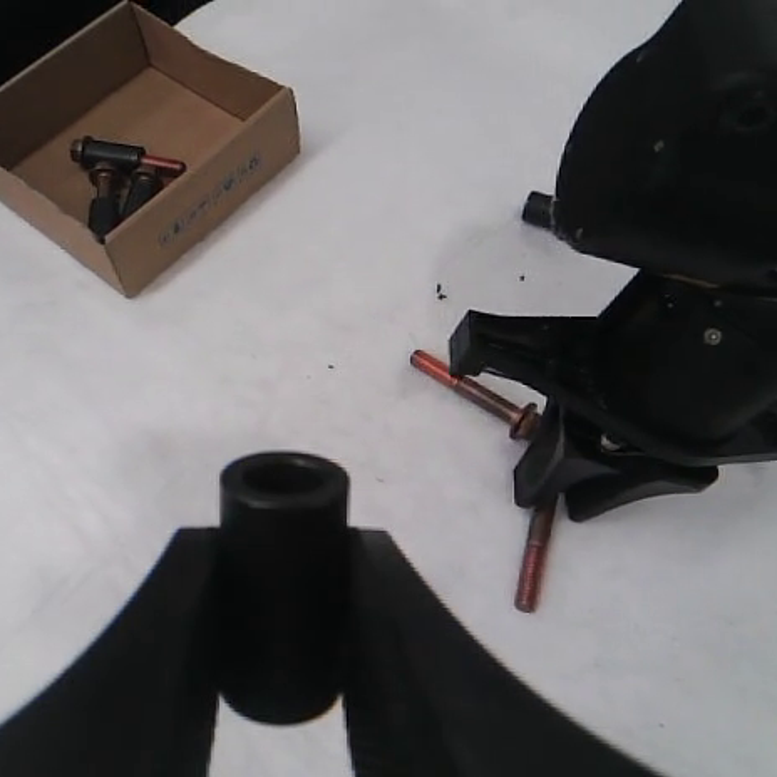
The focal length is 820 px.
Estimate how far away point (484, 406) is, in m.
0.414
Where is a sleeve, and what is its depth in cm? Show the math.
Pixel: (285, 620)
Opposite edges: (281, 452), (281, 724)
Size in the image = 724 - 452 = 272 px
Actual size ~ 3.6 cm
Depth = focal length * actual size / size in the image = 820 * 3.6 / 272 = 10.9 cm
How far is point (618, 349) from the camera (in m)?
0.275
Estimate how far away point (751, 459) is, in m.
0.273
